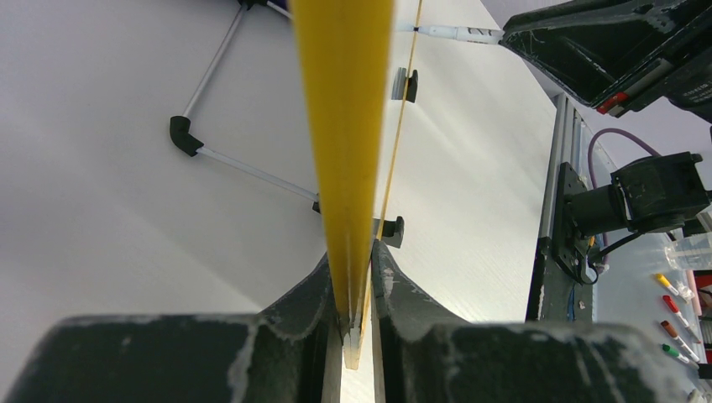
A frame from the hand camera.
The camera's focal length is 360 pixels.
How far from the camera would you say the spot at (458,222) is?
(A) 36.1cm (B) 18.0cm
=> (A)
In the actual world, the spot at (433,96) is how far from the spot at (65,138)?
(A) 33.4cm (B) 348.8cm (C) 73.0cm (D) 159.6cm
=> (A)
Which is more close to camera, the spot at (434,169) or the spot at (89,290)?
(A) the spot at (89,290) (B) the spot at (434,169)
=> (A)
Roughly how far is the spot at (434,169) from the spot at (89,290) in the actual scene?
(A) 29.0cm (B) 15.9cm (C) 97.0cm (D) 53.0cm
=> (A)
